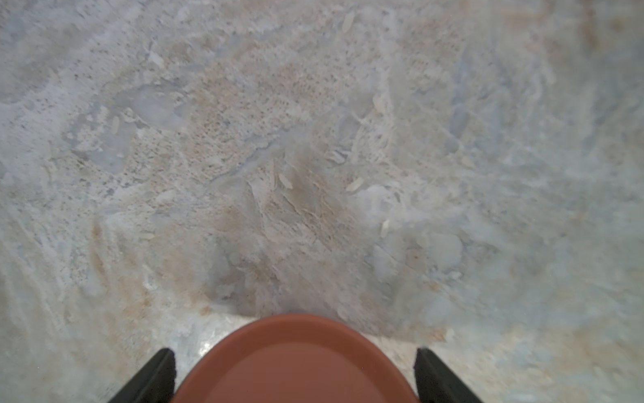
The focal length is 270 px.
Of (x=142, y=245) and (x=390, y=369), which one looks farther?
(x=142, y=245)

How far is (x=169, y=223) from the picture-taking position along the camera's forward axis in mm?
106

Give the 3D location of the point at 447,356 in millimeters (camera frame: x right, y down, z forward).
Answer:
(48, 57, 110)

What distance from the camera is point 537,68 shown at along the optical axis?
3.78 inches

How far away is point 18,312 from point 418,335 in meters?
0.18

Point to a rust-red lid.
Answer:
(295, 390)

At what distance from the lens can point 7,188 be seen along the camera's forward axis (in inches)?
4.16

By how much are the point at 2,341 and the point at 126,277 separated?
2.94 inches

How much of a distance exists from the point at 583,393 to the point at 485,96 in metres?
0.11

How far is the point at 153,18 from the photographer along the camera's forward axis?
0.10m

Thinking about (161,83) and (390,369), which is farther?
(161,83)

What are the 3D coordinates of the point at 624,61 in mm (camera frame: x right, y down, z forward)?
(95, -41, 96)

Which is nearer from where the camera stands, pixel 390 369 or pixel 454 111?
pixel 390 369

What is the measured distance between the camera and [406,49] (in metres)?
0.10

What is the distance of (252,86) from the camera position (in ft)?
0.32

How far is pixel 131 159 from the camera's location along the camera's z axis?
103 millimetres

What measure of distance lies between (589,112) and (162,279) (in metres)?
0.17

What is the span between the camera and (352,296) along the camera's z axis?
0.11 meters
